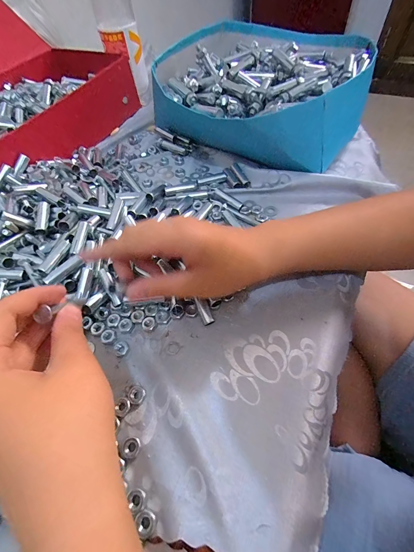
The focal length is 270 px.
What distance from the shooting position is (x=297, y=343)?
0.762 ft

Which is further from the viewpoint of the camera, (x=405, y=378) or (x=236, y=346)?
(x=405, y=378)

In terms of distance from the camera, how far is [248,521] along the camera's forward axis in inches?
6.73

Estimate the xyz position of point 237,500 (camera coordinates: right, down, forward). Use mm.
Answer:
(20, 148, 176)

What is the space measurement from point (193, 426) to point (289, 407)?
2.95 inches

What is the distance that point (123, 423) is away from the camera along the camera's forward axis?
0.207 m

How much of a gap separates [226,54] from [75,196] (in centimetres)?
31.8

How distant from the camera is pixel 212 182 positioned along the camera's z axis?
1.157 ft

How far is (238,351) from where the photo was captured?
0.762ft

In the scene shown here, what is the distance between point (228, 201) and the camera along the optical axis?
1.067ft

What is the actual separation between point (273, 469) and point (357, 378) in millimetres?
286

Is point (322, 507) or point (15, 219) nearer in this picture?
point (322, 507)

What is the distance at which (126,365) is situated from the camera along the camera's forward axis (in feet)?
0.766

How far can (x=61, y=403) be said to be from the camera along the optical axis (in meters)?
0.129

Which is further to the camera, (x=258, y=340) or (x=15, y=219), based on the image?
(x=15, y=219)

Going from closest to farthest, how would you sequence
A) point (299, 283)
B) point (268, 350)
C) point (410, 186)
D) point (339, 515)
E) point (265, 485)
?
point (265, 485), point (268, 350), point (299, 283), point (339, 515), point (410, 186)

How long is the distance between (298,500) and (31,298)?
21.9 cm

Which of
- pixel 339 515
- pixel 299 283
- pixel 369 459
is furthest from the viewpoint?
pixel 369 459

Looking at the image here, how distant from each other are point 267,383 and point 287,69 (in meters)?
0.367

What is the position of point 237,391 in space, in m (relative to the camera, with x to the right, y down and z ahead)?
(0.025, 0.092, 0.213)

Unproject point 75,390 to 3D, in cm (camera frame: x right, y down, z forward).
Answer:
(-6.8, 5.8, 13.6)

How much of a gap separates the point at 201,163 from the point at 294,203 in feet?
0.493

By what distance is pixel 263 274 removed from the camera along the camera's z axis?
0.218m
